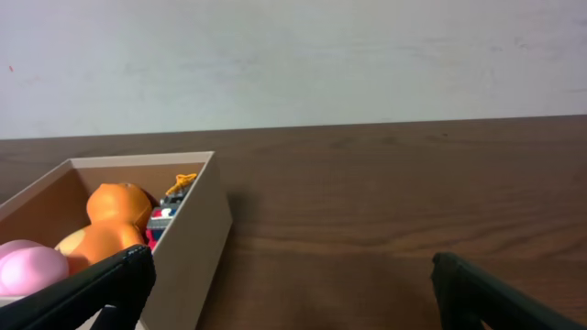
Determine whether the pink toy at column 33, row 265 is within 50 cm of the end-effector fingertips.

yes

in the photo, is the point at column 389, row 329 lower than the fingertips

Yes.

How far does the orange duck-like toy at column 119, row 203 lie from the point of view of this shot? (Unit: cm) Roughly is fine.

I'd estimate 32 cm.

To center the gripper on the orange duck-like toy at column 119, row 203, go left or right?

I'd say left.

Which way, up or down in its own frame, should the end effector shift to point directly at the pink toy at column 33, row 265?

The gripper should go down.

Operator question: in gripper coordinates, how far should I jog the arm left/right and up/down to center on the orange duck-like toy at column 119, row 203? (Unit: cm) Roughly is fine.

Move 19 cm left and 10 cm down.

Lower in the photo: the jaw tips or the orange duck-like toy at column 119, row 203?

In the photo, the jaw tips appear lower than the orange duck-like toy at column 119, row 203.

